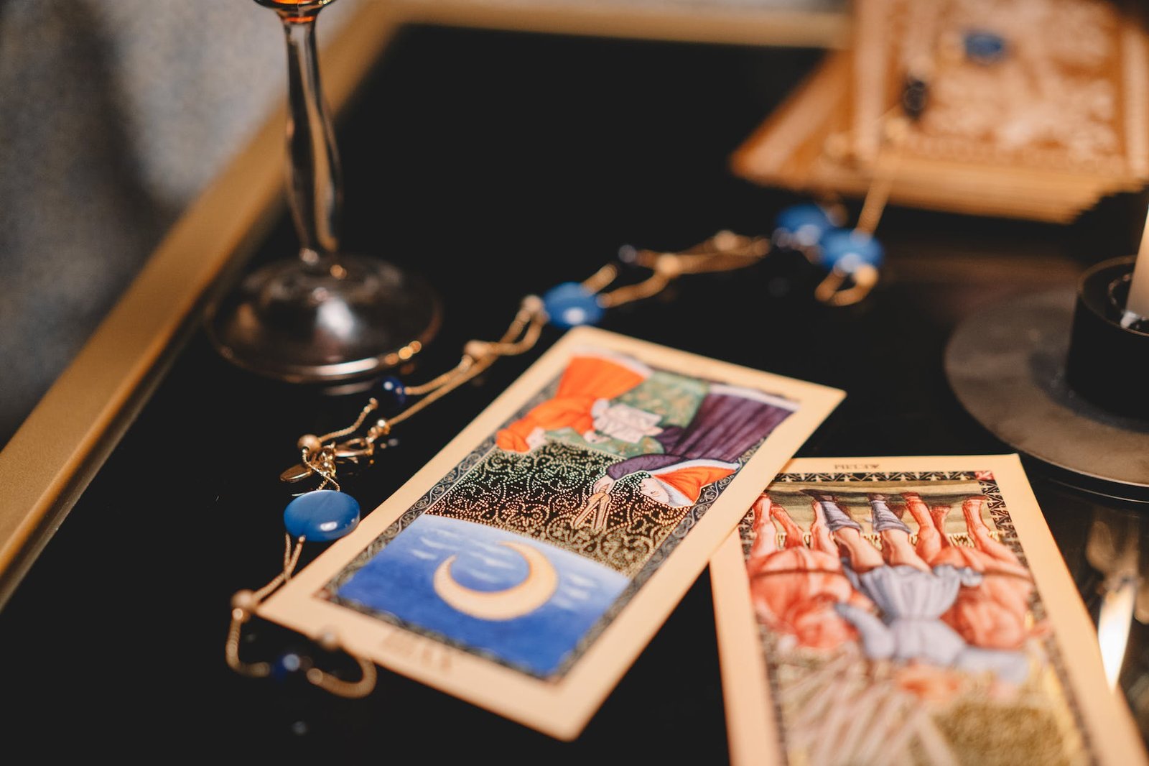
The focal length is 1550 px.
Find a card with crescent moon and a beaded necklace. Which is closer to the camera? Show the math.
Card with crescent moon: pixel (559, 526), depth: about 35.1 cm
Beaded necklace: pixel (478, 356), depth: about 41.4 cm
Compare the depths: 35.1 < 41.4
Closer: card with crescent moon
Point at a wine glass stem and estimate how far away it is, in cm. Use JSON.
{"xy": [312, 149], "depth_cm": 39.7}
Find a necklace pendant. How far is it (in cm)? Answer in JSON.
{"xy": [321, 515], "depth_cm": 34.6}
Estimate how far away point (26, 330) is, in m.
0.441
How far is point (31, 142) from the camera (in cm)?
42.4
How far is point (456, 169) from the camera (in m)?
0.522
